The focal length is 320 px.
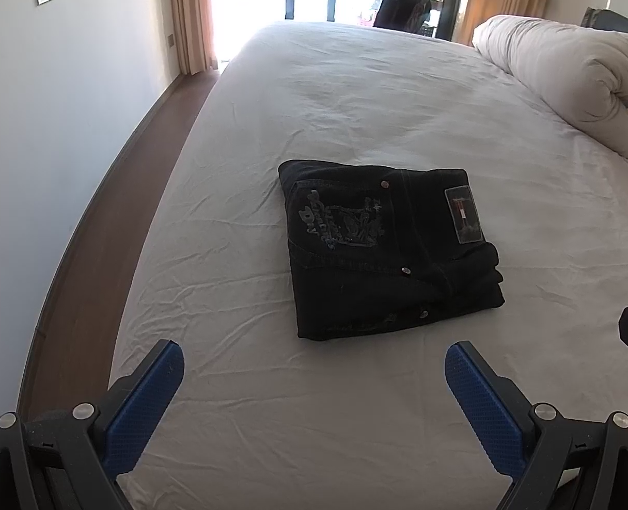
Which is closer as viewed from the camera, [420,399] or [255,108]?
[420,399]

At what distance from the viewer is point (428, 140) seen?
60.0 centimetres

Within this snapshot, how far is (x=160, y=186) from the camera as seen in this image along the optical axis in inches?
58.98

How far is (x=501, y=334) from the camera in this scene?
1.190 ft

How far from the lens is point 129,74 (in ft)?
4.75

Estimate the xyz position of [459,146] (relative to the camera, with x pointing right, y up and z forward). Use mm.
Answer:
(306, 228, 601)

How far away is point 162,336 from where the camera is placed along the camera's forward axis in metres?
0.32

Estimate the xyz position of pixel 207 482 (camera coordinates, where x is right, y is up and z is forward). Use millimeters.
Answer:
(-101, -217, 238)

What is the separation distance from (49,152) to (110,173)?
558 mm

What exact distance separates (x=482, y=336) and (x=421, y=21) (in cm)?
243.4

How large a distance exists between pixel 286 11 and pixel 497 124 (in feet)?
7.70

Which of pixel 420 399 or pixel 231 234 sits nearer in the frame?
pixel 420 399

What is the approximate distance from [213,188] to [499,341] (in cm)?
45.5

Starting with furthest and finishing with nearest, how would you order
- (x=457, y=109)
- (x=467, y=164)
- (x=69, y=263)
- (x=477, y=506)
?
(x=69, y=263) > (x=457, y=109) > (x=467, y=164) > (x=477, y=506)

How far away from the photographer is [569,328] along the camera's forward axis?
1.191ft

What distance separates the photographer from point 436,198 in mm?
461

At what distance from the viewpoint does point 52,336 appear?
980 millimetres

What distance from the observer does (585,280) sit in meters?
0.41

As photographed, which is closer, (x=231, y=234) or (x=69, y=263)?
(x=231, y=234)

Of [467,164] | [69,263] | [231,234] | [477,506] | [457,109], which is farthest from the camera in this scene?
[69,263]

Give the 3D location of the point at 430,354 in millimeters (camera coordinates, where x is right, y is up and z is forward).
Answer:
(135, -114, 341)

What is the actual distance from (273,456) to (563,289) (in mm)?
478

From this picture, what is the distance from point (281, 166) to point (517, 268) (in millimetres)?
391
